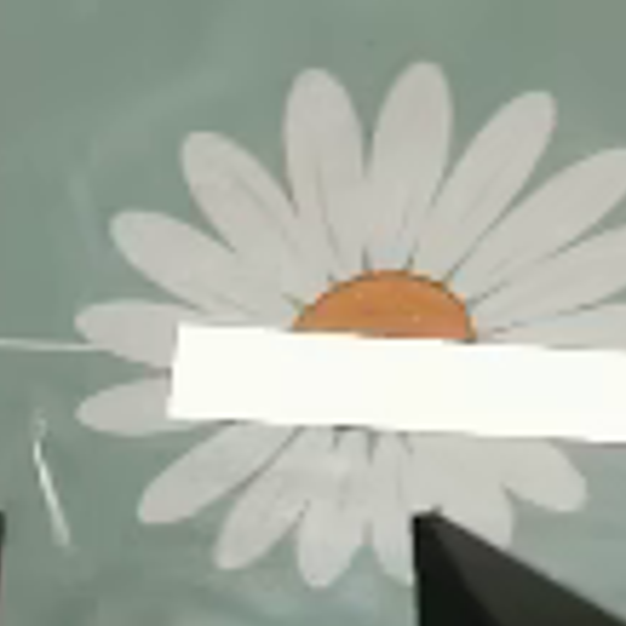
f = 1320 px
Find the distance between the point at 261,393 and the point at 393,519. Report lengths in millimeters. 48 mm
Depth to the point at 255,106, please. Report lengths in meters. 0.241 m
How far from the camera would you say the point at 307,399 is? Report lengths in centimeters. 27.9 cm
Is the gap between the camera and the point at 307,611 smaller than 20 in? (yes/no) yes
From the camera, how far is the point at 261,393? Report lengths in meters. 0.277 m
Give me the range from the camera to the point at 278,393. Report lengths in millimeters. 277 mm
